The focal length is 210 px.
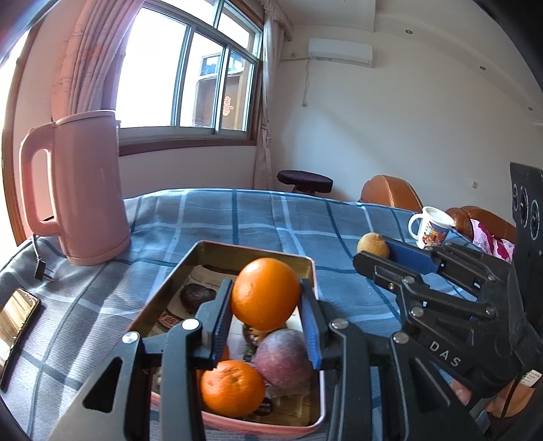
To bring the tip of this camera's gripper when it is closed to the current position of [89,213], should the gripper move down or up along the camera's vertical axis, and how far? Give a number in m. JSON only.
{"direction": "up", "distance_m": 0.062}

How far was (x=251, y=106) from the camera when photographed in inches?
78.29

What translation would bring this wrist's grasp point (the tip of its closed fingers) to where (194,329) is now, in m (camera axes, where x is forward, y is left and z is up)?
(-0.058, 0.028, -0.004)

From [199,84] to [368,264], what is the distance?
1763 millimetres

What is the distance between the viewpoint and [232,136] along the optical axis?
187.7cm

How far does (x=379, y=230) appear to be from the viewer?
0.440m

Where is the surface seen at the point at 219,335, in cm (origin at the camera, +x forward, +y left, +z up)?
(7.5, 1.9, -4.2)

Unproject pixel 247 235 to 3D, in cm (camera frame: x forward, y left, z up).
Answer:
(35.5, 3.1, -0.6)

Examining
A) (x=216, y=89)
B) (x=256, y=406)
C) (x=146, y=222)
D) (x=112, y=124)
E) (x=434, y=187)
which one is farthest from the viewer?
(x=434, y=187)

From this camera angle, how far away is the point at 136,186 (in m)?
1.002

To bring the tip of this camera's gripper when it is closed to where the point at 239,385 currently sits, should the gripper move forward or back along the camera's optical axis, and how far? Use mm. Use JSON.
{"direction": "back", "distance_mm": 22}

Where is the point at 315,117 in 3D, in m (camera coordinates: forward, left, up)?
(2.173, -0.596, 1.375)

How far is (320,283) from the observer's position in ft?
0.884

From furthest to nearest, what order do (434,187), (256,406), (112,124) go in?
(434,187)
(112,124)
(256,406)

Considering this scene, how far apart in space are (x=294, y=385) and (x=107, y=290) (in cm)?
23.6

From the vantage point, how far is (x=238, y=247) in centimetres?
25.6

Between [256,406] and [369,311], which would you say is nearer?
[256,406]

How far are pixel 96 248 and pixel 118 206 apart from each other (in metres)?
0.079

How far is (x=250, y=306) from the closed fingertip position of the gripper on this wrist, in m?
0.038

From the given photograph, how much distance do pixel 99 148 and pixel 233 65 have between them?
6.640 feet

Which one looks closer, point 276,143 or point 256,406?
point 256,406

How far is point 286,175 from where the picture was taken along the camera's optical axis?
80.58 inches

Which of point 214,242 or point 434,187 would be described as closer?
point 214,242

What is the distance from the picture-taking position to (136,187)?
99.9 cm

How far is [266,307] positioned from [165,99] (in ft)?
4.880

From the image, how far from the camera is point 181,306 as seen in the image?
0.199m

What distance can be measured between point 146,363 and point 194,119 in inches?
67.76
